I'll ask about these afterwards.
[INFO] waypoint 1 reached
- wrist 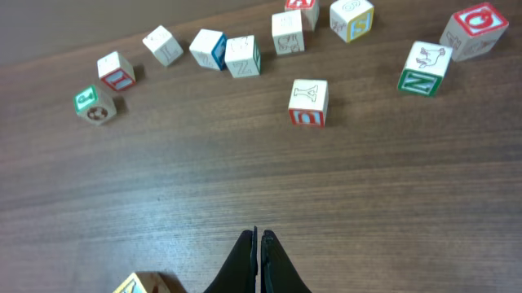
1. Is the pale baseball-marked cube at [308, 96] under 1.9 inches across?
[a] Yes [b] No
[a] Yes
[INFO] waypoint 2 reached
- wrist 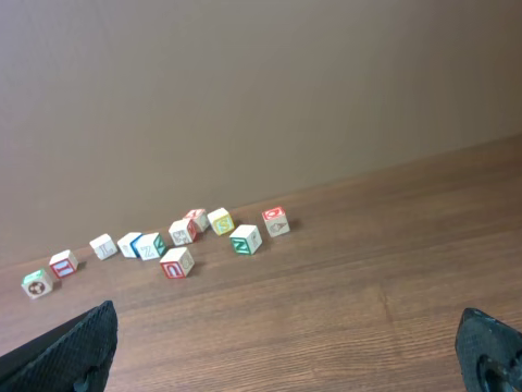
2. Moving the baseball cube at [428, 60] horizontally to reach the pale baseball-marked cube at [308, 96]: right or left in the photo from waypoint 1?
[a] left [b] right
[a] left
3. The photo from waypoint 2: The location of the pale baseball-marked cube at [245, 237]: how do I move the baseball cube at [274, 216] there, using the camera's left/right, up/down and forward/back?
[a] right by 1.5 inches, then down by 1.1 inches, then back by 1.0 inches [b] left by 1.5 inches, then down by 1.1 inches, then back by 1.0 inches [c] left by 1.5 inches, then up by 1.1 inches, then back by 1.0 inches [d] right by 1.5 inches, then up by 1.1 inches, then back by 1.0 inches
[b] left by 1.5 inches, then down by 1.1 inches, then back by 1.0 inches
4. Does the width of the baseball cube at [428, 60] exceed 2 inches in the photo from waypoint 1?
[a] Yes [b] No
[b] No
